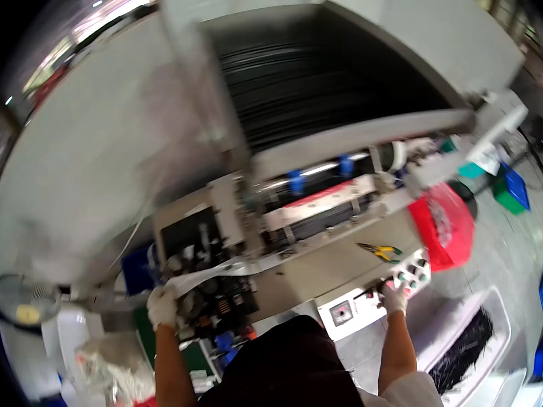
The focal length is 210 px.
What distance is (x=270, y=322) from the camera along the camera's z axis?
3.422 feet

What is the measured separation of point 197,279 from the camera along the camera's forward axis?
49.0cm

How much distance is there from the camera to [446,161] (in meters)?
0.531

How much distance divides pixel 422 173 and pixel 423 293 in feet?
2.764

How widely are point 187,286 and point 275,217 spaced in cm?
29.6

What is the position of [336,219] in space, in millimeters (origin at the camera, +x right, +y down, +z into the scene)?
(166, 40, 513)

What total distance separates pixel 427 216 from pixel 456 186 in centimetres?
105.7

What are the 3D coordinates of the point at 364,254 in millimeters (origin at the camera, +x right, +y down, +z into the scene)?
(284, 156, 581)

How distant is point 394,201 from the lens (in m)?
0.579

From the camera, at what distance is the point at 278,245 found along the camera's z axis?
485mm

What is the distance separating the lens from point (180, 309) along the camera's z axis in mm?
464

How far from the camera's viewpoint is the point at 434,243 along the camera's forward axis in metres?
0.535

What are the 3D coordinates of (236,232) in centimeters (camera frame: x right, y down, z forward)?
(-8.8, 7.2, 51.3)

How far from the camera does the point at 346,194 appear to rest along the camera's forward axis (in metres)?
0.442

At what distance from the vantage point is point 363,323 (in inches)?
21.81

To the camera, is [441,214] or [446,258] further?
[441,214]

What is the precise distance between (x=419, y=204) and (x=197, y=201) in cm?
76.8

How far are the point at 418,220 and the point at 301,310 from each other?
757 millimetres

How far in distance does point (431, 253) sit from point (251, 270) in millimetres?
616
